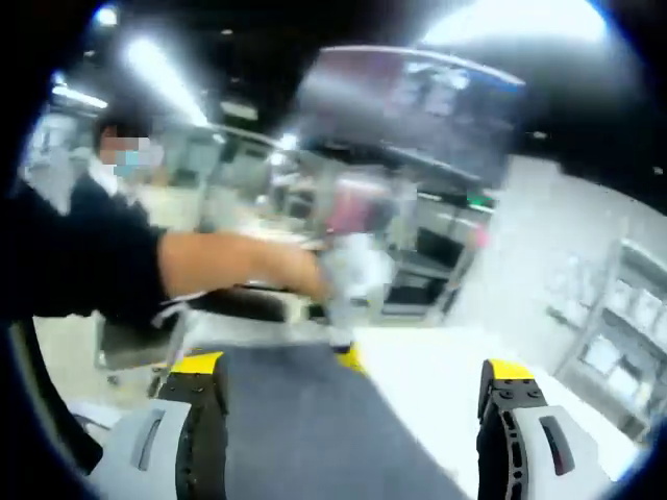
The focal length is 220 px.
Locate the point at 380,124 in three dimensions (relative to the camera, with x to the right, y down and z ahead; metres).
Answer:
(0.080, -0.323, 0.453)

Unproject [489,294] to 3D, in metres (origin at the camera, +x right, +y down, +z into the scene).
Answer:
(1.671, 0.407, 2.206)

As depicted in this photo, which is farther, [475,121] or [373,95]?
[373,95]

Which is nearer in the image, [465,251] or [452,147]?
[452,147]

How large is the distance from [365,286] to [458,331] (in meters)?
0.695

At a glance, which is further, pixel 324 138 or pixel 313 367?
pixel 324 138

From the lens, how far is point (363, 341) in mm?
517

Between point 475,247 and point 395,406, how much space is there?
2627 mm

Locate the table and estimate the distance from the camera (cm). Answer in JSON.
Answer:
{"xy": [438, 375], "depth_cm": 45.7}

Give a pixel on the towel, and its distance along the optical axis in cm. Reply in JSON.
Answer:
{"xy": [302, 417], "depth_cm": 25.4}

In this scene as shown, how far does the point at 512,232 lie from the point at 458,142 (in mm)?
2356

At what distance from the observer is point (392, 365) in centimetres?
45.4

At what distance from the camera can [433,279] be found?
7.997 ft

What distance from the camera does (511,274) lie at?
2.021 meters

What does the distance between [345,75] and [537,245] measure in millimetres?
2515

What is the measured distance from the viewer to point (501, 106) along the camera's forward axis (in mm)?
321

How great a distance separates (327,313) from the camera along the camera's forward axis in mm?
302

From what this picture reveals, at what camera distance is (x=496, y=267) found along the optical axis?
7.146 ft

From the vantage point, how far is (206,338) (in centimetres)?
32.1
